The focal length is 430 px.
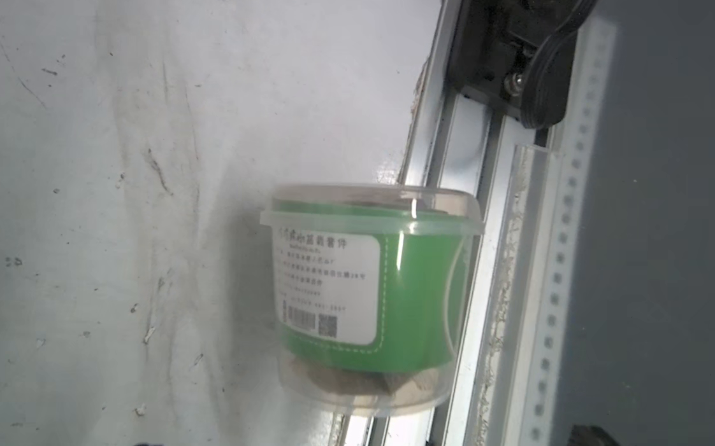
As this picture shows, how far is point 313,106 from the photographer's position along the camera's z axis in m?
0.25

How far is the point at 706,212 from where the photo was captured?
284 mm

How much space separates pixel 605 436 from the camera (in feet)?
0.30

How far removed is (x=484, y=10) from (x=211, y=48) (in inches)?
6.29

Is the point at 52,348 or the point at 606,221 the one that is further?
the point at 606,221

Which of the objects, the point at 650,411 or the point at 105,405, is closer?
the point at 105,405

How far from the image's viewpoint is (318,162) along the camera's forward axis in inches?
9.72

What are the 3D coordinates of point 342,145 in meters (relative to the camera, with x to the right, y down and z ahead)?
(-0.009, -0.043, 0.252)

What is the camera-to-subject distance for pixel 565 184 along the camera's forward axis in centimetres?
26.9

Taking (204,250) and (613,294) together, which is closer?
(204,250)

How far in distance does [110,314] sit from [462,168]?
0.684 ft

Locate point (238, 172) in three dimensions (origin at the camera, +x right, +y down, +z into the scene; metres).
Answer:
(-0.066, -0.026, 0.237)

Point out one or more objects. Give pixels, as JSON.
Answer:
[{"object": "green-banded cup", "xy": [371, 293]}]

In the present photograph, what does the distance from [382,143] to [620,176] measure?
15.1 centimetres

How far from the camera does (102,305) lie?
214 mm

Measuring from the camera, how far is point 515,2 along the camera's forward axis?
0.25m

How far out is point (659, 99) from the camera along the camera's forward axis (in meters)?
0.29

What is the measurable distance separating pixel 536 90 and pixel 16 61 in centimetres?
28.4
